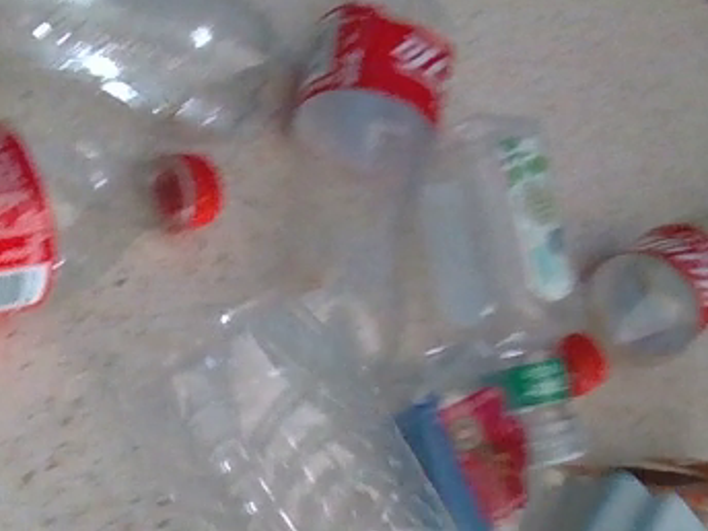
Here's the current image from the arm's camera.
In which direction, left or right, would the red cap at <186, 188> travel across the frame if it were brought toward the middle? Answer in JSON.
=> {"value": "right"}
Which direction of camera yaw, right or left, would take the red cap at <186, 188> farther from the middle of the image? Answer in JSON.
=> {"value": "right"}
